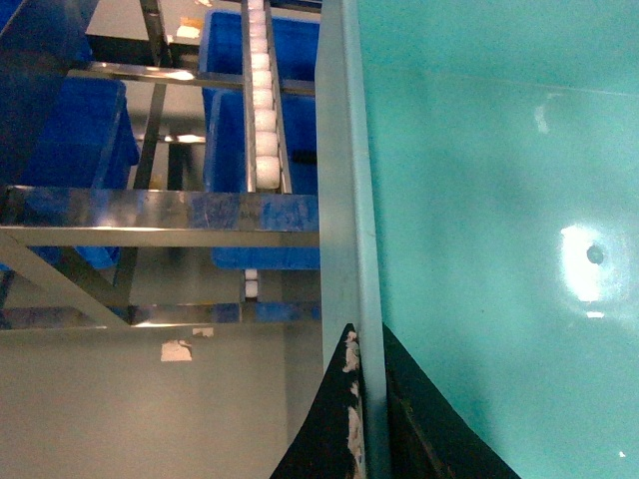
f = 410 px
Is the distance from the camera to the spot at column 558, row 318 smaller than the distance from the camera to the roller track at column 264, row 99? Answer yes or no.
yes
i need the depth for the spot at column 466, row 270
About 201 millimeters.
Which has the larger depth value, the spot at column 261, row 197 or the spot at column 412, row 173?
Probably the spot at column 261, row 197.
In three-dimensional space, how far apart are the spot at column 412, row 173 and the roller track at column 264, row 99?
Best guess: 288 millimeters.
